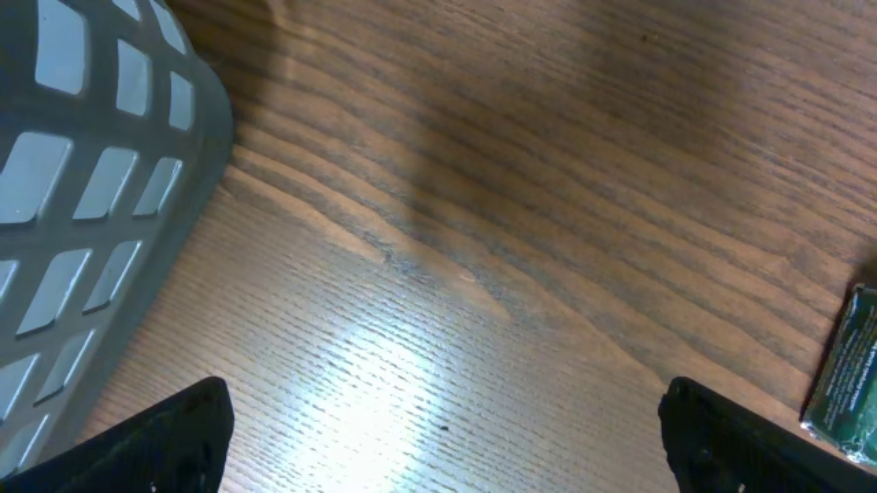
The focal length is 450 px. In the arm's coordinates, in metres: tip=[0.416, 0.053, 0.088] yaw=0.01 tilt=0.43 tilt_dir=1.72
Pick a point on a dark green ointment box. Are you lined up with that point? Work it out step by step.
Dark green ointment box: pixel (839, 422)
Going straight down, the gripper lands at: (454, 318)
Offset right in the picture ≈ 0.151 m
Offset up in the picture ≈ -0.035 m
Picture right, in the arm's axes = (cos(yaw), sin(yaw)) = (cos(0.01), sin(0.01)) = (1.000, 0.010)
Picture up, in the arm's axes = (-sin(yaw), cos(yaw)) = (-0.010, 1.000)
Move = offset right × picture right + offset up × picture up = 0.151 × (1.000, 0.010) + (-0.035) × (-0.010, 1.000) = (0.151, -0.033) m
Goal = tip + move = (0.416, 0.053) + (0.151, -0.033) = (0.567, 0.020) m
Distance to move = √(0.151² + (-0.033)²) = 0.155 m
Lined up (within 0.02 m)? 0.155 ≥ 0.02, so no
